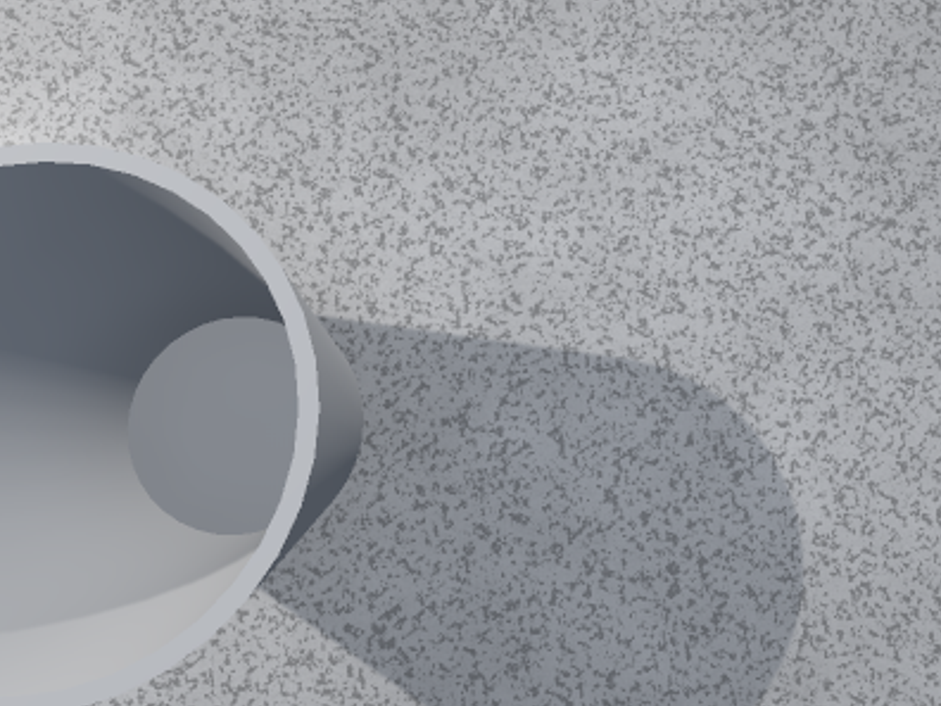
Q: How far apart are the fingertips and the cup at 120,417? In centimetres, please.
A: Around 17 centimetres
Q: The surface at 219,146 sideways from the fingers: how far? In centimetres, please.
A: 9 centimetres to the left
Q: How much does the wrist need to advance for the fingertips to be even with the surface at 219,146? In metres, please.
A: Around 0.16 metres
